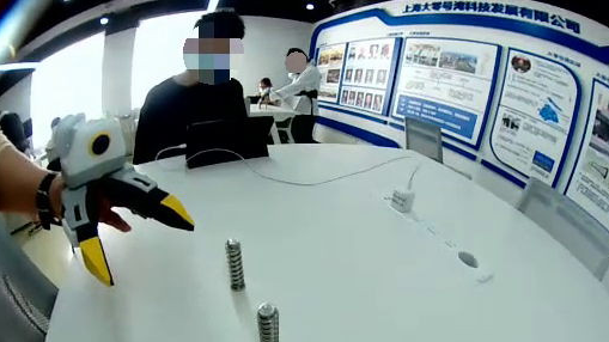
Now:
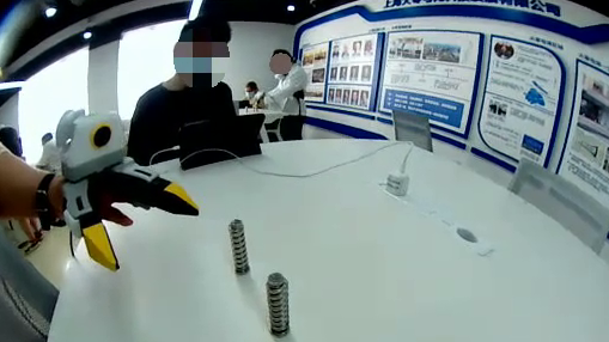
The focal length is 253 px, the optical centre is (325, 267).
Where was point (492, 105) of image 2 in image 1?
[505, 119]
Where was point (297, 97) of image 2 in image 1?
[310, 97]
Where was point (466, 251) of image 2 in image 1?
[464, 277]
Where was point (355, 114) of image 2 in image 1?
[368, 117]
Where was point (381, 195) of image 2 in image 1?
[384, 210]
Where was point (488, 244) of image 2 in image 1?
[488, 270]
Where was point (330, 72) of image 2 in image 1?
[345, 73]
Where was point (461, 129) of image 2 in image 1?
[472, 140]
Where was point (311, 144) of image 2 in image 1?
[320, 149]
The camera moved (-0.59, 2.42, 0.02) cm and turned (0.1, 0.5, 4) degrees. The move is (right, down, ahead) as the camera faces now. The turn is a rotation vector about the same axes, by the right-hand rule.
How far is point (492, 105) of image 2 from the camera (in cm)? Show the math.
In image 1: (505, 119)
Lens distortion: too large to triangulate
Depth ≈ 135.6 cm
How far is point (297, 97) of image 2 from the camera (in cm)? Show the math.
In image 1: (310, 97)
Lens distortion: too large to triangulate
Depth ≈ 202.1 cm
